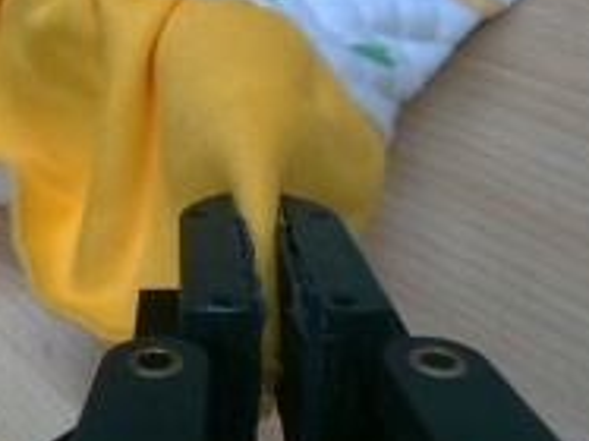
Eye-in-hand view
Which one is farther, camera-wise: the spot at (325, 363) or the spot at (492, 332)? the spot at (492, 332)
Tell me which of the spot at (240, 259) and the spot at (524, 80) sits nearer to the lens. the spot at (240, 259)
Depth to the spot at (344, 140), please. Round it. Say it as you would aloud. thirteen centimetres
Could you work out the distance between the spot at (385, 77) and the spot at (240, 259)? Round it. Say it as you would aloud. eleven centimetres
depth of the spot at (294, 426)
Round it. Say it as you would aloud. eight centimetres
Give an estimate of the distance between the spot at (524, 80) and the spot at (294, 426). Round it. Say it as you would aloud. fifteen centimetres
